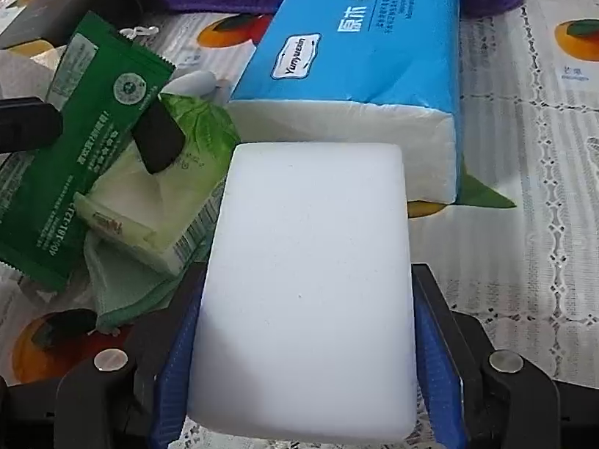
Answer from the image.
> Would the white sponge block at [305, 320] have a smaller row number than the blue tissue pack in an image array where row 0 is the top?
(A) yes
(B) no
B
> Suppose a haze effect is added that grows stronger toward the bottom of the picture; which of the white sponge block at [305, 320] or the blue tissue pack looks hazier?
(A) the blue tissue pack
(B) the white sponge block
B
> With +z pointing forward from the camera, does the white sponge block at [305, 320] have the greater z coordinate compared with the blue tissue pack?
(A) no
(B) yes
A
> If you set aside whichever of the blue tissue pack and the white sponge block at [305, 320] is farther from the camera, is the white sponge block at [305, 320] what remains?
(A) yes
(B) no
A
